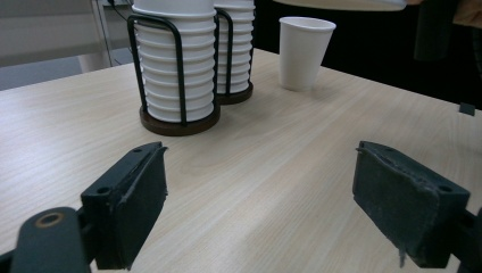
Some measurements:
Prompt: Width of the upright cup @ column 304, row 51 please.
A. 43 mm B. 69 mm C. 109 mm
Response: B

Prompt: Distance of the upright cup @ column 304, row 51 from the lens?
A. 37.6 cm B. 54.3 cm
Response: A

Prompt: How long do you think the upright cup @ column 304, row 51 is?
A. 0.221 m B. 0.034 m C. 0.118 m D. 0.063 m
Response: C

